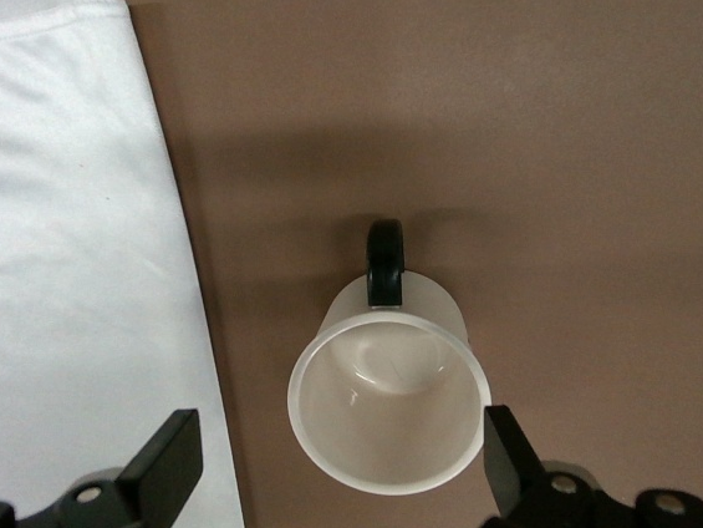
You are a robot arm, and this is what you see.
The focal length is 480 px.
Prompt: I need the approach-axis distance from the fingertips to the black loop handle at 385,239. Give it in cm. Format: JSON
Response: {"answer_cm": 7.5}

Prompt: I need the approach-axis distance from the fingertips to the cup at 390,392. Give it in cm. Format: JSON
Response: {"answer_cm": 14.2}

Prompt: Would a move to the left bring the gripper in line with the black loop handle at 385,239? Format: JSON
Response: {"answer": false}

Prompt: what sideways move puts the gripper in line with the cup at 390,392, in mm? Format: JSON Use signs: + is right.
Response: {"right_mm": 22}

